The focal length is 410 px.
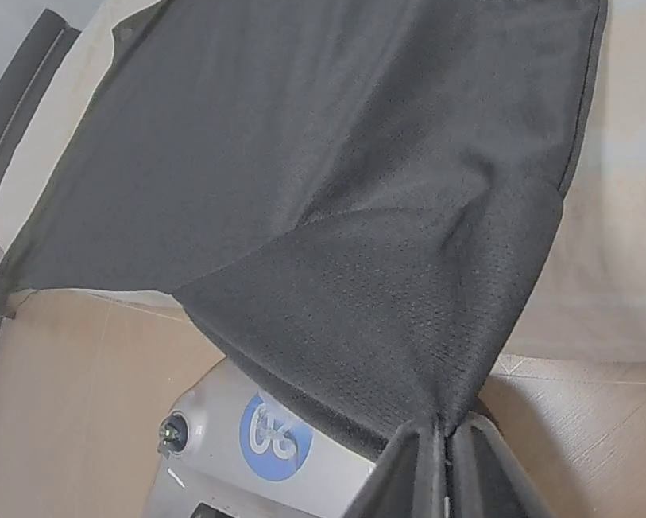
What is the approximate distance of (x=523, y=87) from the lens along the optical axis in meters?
0.14

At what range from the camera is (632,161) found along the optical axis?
119 mm

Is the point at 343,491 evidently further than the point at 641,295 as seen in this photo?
Yes

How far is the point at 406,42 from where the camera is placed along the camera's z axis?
183 mm

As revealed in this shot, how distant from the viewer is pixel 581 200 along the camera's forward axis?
5.22 inches

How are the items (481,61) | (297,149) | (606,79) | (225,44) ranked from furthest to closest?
(225,44)
(297,149)
(481,61)
(606,79)

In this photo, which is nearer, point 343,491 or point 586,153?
point 586,153

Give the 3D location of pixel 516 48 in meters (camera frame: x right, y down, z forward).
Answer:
(0.082, -0.092, 0.151)

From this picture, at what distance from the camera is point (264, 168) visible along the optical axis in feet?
0.77

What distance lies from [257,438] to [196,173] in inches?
10.51

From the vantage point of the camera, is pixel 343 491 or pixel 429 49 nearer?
pixel 429 49

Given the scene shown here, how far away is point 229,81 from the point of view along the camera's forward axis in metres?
0.29

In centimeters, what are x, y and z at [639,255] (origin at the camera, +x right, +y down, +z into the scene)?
(11.5, 0.1, 12.3)

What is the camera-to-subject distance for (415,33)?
182 millimetres

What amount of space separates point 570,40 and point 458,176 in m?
0.08

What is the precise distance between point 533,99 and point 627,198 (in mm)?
53

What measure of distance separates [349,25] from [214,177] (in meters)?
0.13

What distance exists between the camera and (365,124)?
0.18 meters

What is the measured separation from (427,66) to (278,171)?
9.6cm

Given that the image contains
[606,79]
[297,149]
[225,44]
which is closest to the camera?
[606,79]

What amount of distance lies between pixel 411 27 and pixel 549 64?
0.251 ft

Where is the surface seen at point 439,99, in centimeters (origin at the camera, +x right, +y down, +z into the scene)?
(5.0, -7.0, 16.8)

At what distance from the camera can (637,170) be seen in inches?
4.63
